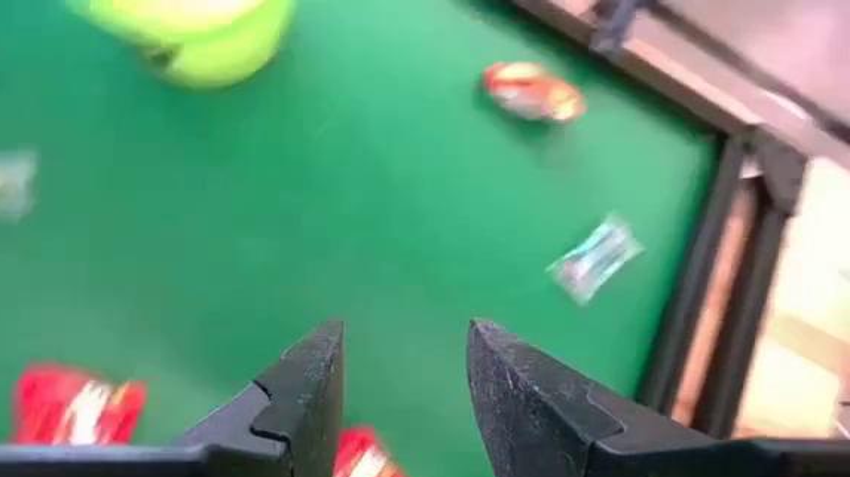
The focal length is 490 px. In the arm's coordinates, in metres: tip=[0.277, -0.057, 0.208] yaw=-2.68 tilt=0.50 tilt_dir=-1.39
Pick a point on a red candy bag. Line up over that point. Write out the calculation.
Red candy bag: pixel (79, 410)
Going straight down, the gripper lands at: (337, 330)
Gap right in the picture ≈ -0.151 m
Gap up in the picture ≈ -0.047 m
Picture right, in the arm's axes = (cos(yaw), sin(yaw)) = (cos(-2.68), sin(-2.68)) = (-0.895, -0.445)
Picture up, in the arm's axes = (-sin(yaw), cos(yaw)) = (0.445, -0.895)
Move = gap right × picture right + gap up × picture up = -0.151 × (-0.895, -0.445) + (-0.047) × (0.445, -0.895) = (0.114, 0.109) m
Target = tip + move = (0.277, -0.057) + (0.114, 0.109) = (0.391, 0.052) m
Distance to move = √(0.114² + 0.109²) = 0.158 m
Lined up already (within 0.02 m)? 0.158 ≥ 0.02, so no
